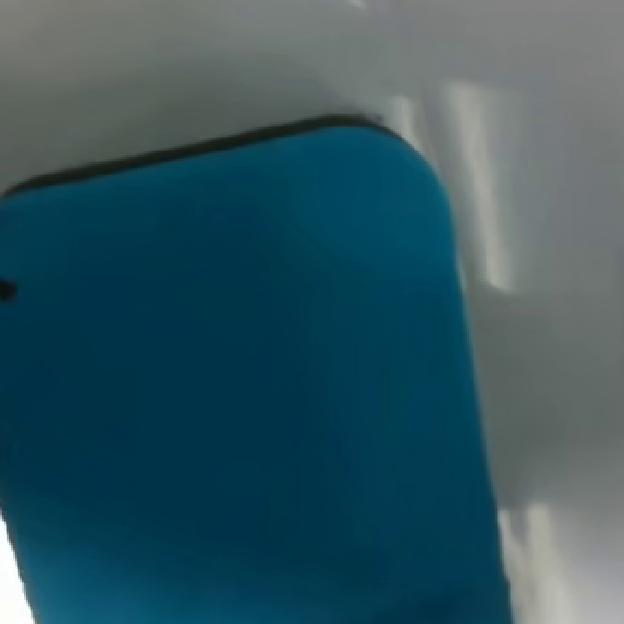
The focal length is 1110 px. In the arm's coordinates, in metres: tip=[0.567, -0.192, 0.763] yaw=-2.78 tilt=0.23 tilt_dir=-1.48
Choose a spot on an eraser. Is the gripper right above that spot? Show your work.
Eraser: pixel (220, 423)
Where the gripper would land: (294, 567)
Offset right in the picture ≈ -0.008 m
Offset up in the picture ≈ 0.017 m
Picture right, in the arm's axes = (cos(yaw), sin(yaw)) = (cos(-2.78), sin(-2.78)) = (-0.935, -0.354)
Picture up, in the arm's axes = (-sin(yaw), cos(yaw)) = (0.354, -0.935)
Move = offset right * picture right + offset up * picture up = -0.008 * (-0.935, -0.354) + 0.017 * (0.354, -0.935) = (0.013, -0.013) m
Target = tip + move = (0.567, -0.192) + (0.013, -0.013) = (0.580, -0.205) m
Distance to move = sqrt(0.013^2 + (-0.013)^2) = 0.018 m
Lined up (within 0.02 m)? 0.018 < 0.02, so yes
